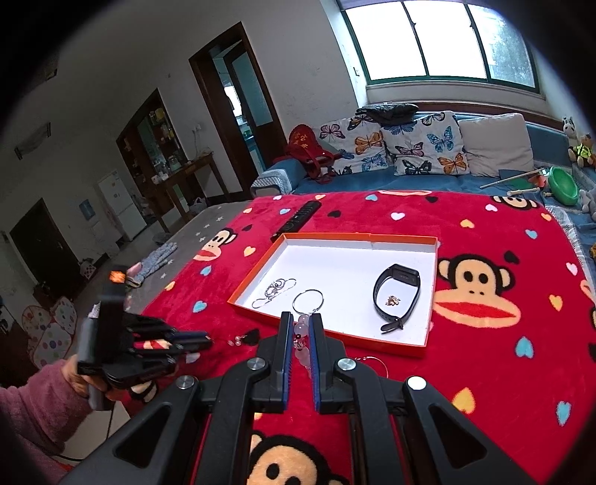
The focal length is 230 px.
Of the two, the point at (255,96) and the point at (418,357), which one is farther back? Format: JSON
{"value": "point at (255,96)"}

the point at (485,278) or the point at (184,103) nearer to camera
Format: JSON
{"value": "point at (485,278)"}

Can you tell if the point at (198,272) is more than 24 cm away from the camera? Format: JSON
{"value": true}

Which is farther out, the point at (475,148) or the point at (374,130)? Format: JSON
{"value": "point at (374,130)"}

The point at (255,96) and the point at (184,103): distance? Answer in cm. Format: JSON
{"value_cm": 93.9}

